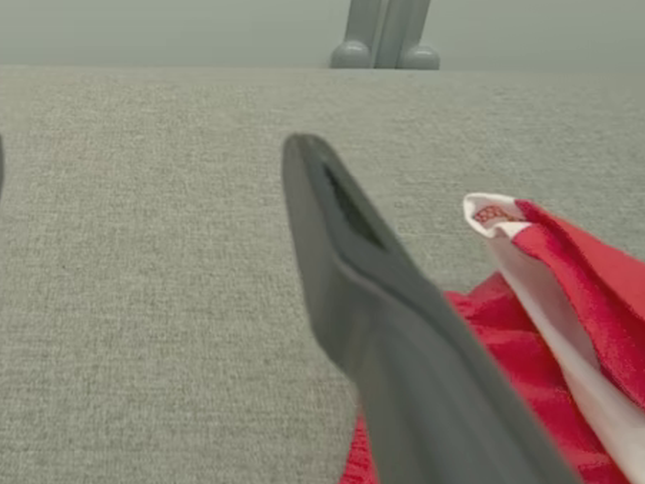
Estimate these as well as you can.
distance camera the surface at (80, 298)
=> 0.254 meters
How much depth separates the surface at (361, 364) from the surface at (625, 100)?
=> 0.354 meters
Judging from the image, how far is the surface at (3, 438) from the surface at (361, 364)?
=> 0.167 meters
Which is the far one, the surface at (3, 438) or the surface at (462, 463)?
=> The surface at (3, 438)
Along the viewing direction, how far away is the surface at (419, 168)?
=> 0.348 meters
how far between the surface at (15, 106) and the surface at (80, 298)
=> 0.148 meters
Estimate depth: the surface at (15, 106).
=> 0.345 meters
